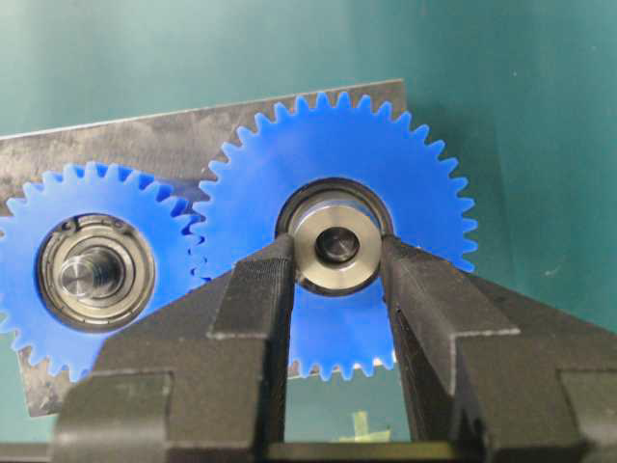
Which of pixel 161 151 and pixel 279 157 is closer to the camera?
pixel 279 157

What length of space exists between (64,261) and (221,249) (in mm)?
45

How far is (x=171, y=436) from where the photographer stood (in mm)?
69

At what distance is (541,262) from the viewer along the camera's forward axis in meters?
0.25

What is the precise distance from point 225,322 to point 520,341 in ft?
0.14

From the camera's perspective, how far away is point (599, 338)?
8.7 centimetres

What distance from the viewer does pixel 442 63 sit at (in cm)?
24.3

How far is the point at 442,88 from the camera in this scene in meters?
0.24

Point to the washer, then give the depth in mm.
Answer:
(335, 245), 174 mm

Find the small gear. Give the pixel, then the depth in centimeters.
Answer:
(97, 274), 17.1 centimeters

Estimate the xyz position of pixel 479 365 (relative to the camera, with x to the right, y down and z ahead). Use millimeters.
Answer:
(23, 16, 82)

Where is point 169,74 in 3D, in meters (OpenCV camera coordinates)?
(-0.052, -0.064, 0.240)

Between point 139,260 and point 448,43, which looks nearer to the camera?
point 139,260

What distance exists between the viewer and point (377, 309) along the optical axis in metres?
0.18

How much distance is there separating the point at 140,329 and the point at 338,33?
0.595 ft

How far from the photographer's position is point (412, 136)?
0.18m

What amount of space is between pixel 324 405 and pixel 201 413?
0.18 metres

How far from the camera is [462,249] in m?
0.18

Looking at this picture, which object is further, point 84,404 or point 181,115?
point 181,115
